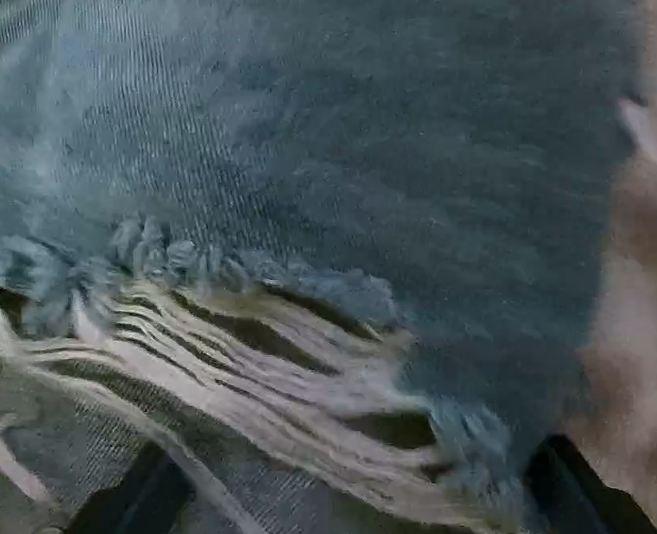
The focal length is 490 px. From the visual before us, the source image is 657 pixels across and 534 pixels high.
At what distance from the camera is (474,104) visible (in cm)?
9.7

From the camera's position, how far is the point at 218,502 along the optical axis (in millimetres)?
94

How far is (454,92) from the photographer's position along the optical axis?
97 mm

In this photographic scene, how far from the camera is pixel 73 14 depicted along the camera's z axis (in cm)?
11.6

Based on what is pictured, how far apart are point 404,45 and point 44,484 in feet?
0.435

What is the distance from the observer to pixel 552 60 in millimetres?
93

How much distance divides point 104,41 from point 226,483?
0.114m

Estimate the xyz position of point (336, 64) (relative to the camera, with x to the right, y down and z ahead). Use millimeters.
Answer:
(1, -44, 100)

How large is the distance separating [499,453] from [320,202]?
0.201 feet

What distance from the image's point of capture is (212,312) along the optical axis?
0.104 metres

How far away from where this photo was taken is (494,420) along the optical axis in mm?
86

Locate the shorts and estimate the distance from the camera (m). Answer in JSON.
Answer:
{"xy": [212, 97], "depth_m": 0.104}

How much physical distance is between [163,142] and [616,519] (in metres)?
0.117

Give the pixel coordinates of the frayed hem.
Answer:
(228, 352)

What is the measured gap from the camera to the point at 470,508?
0.278ft

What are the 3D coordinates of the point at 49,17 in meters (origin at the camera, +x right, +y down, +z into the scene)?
(-0.087, -0.078, 0.119)
